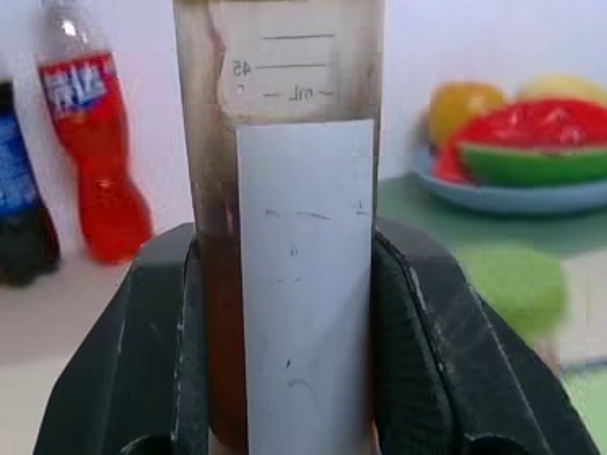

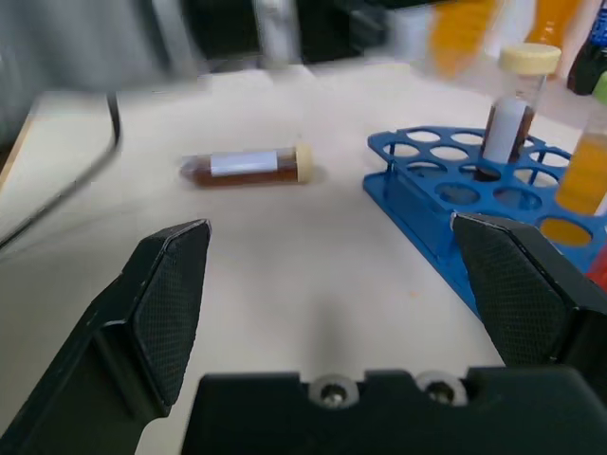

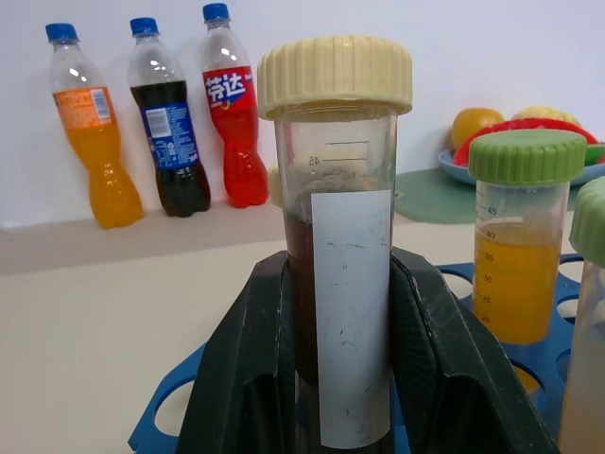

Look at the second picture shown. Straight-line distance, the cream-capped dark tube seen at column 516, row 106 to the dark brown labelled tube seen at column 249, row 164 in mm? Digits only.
196

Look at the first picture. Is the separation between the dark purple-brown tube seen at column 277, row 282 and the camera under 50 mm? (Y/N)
N.

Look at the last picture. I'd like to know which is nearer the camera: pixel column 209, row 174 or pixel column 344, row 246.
pixel column 344, row 246

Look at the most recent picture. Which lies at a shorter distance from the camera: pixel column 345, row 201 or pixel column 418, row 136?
pixel column 345, row 201

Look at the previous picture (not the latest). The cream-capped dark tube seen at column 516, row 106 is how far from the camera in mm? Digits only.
240

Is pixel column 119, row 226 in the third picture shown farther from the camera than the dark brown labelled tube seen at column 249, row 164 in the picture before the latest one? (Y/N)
Y.

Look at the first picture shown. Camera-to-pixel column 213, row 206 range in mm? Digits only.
82

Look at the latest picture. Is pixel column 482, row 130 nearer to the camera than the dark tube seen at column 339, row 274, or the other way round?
dark tube seen at column 339, row 274

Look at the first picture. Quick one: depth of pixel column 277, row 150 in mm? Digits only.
76

